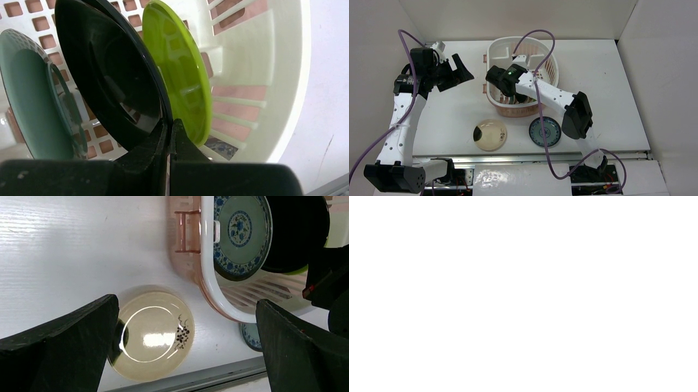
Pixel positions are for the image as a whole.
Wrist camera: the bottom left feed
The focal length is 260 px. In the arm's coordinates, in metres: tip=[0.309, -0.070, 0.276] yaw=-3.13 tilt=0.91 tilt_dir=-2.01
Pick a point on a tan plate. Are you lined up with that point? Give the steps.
Tan plate: pixel (153, 336)
Going straight down, the gripper lands at: (103, 268)
Gap right in the image ~ 0.079 m
Gap up in the image ~ -0.116 m
Image right, in the arm's axes = (cos(yaw), sin(yaw)) = (cos(-3.13), sin(-3.13)) = (-1.000, -0.012)
Image up, in the arm's axes = (-sin(yaw), cos(yaw)) = (0.012, -1.000)
Move = gap right * image right + gap up * image up = 0.079 * (-1.000, -0.012) + (-0.116) * (0.012, -1.000) = (-0.080, 0.115) m
Target = tip + move = (0.309, -0.070) + (-0.080, 0.115) = (0.229, 0.045) m
Length of the move = sqrt((-0.080)**2 + 0.115**2) = 0.140 m
Lined up (within 0.02 m)? 0.140 >= 0.02, so no
